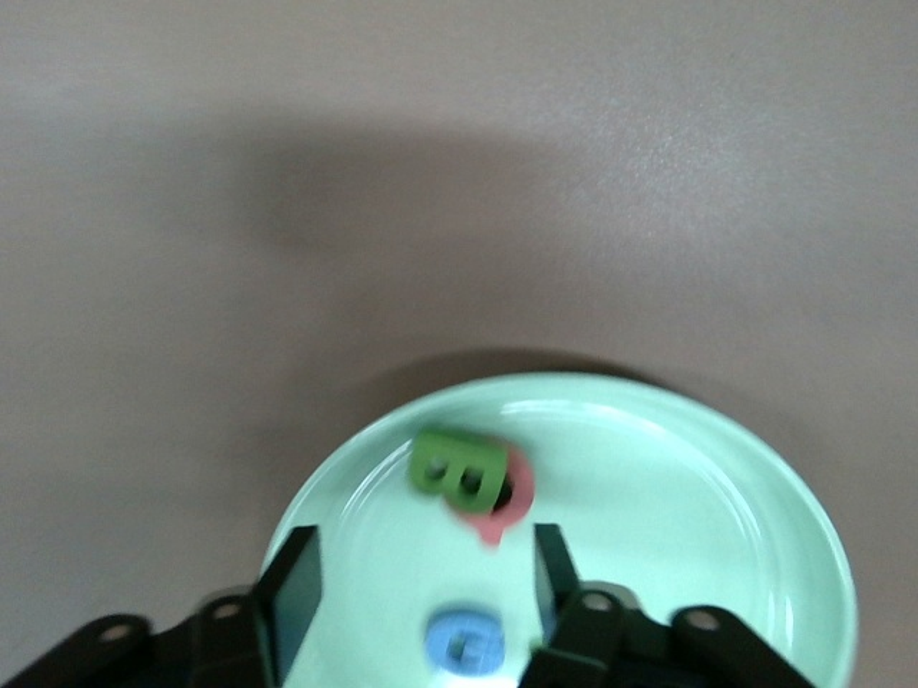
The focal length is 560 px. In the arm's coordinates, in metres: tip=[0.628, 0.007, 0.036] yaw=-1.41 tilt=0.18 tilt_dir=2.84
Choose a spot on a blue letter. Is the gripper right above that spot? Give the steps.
Blue letter: at (465, 639)
Spot straight below the gripper: (440, 479)
Gap right in the image ≈ 0.009 m
Gap up in the image ≈ -0.066 m
Image right, in the arm's axes = (cos(yaw), sin(yaw)) = (cos(-1.41), sin(-1.41)) = (0.160, -0.987)
Image up, in the arm's axes = (-sin(yaw), cos(yaw)) = (0.987, 0.160)
Move = gap right × image right + gap up × image up = 0.009 × (0.160, -0.987) + (-0.066) × (0.987, 0.160) = (-0.064, -0.019) m
Target = tip + move = (0.628, 0.007) + (-0.064, -0.019) = (0.564, -0.012) m
Length of the move = √((-0.064)² + (-0.019)²) = 0.067 m
Lined up (within 0.02 m)? 0.067 ≥ 0.02, so no
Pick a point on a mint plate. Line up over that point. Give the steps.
Mint plate: at (689, 503)
Spot straight below the gripper: (440, 479)
Gap right in the image ≈ 0.088 m
Gap up in the image ≈ -0.005 m
Image right, in the arm's axes = (cos(yaw), sin(yaw)) = (cos(-1.41), sin(-1.41)) = (0.160, -0.987)
Image up, in the arm's axes = (-sin(yaw), cos(yaw)) = (0.987, 0.160)
Move = gap right × image right + gap up × image up = 0.088 × (0.160, -0.987) + (-0.005) × (0.987, 0.160) = (0.009, -0.088) m
Target = tip + move = (0.628, 0.007) + (0.009, -0.088) = (0.637, -0.081) m
Length of the move = √(0.009² + (-0.088)²) = 0.088 m
Already lined up (within 0.02 m)? 0.088 ≥ 0.02, so no
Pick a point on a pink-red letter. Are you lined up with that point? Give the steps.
Pink-red letter: at (517, 495)
Spot straight below the gripper: (440, 479)
Gap right in the image ≈ 0.027 m
Gap up in the image ≈ 0.001 m
Image right, in the arm's axes = (cos(yaw), sin(yaw)) = (cos(-1.41), sin(-1.41)) = (0.160, -0.987)
Image up, in the arm's axes = (-sin(yaw), cos(yaw)) = (0.987, 0.160)
Move = gap right × image right + gap up × image up = 0.027 × (0.160, -0.987) + 0.001 × (0.987, 0.160) = (0.005, -0.026) m
Target = tip + move = (0.628, 0.007) + (0.005, -0.026) = (0.633, -0.019) m
Length of the move = √(0.005² + (-0.026)²) = 0.026 m
Lined up (within 0.02 m)? 0.026 ≥ 0.02, so no
